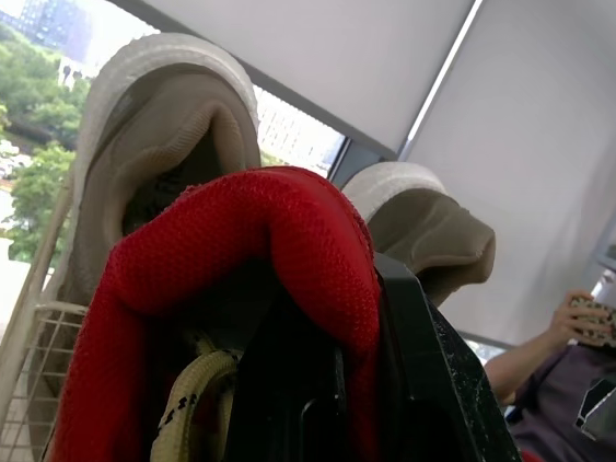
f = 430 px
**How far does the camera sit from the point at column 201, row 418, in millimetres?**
Roughly 70 mm.

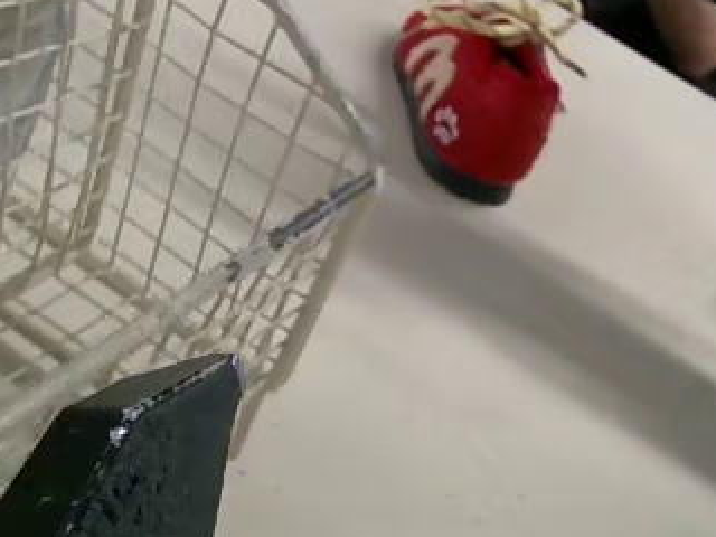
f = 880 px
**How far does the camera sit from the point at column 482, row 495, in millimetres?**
Roughly 260 mm.

